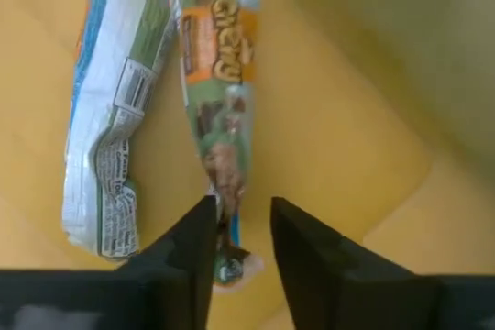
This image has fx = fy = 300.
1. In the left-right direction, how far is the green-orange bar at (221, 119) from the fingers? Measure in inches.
Maybe 0.3 inches left.
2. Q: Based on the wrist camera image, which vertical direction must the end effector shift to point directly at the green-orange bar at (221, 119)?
I'd say up.
